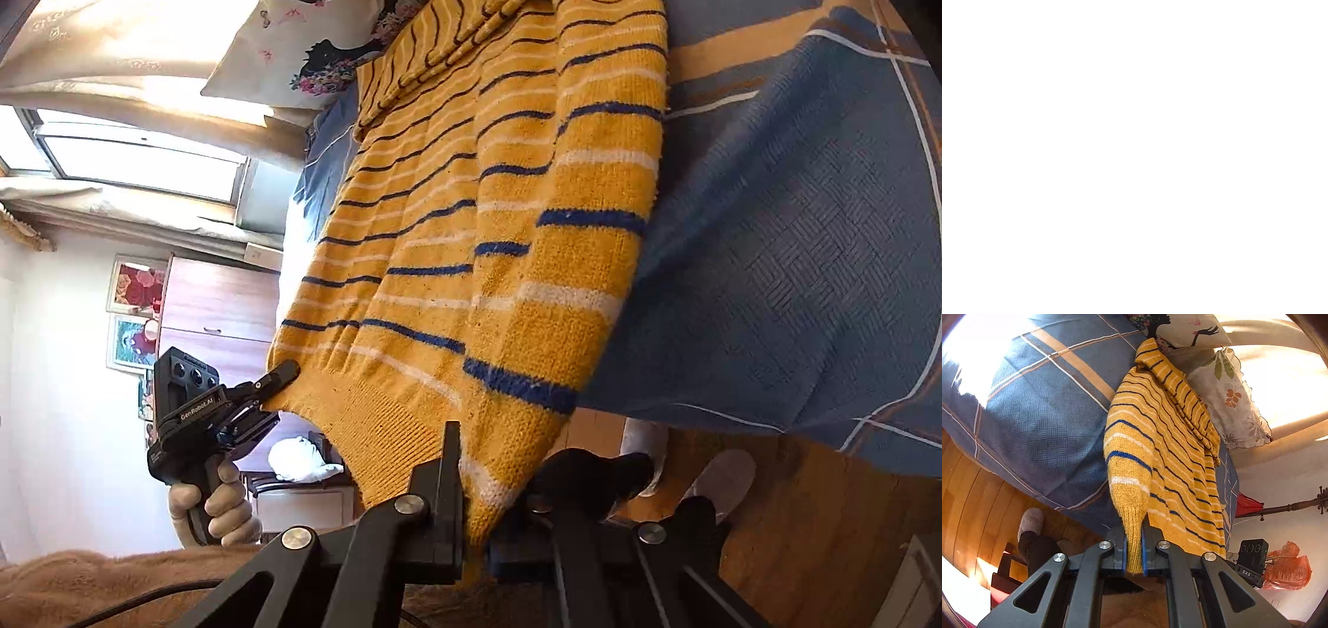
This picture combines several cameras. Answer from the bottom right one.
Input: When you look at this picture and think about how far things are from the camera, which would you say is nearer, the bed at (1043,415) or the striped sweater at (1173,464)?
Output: bed
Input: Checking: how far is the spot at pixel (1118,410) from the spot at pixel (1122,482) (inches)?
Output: 3.6
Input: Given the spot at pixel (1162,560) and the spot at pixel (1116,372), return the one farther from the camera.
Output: spot at pixel (1116,372)
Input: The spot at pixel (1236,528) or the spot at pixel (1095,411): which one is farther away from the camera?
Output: spot at pixel (1236,528)
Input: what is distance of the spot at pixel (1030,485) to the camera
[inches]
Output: 6.0
